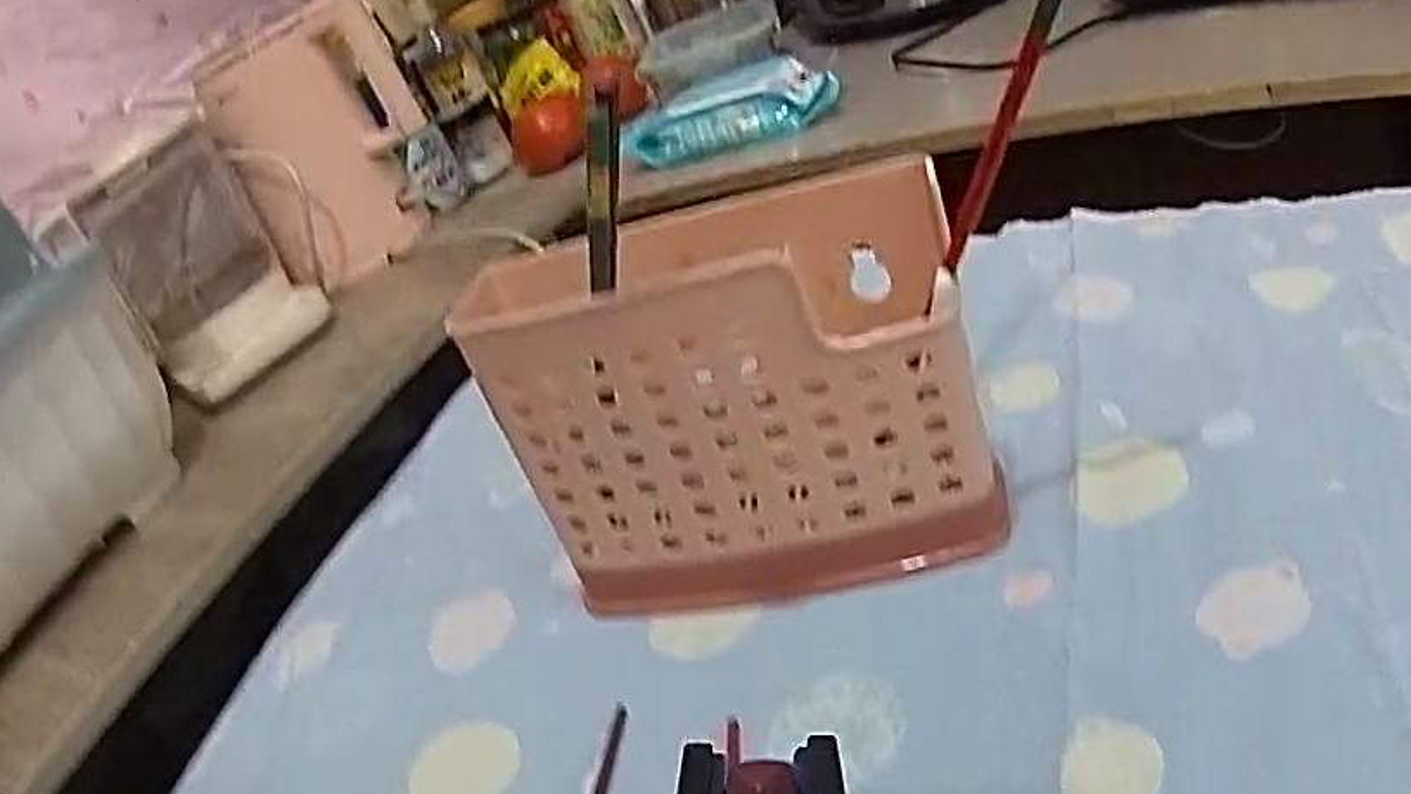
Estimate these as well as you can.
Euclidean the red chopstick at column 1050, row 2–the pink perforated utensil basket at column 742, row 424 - 186 millimeters.
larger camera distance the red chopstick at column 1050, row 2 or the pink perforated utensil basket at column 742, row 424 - The pink perforated utensil basket.
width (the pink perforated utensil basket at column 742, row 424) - 180 millimeters.
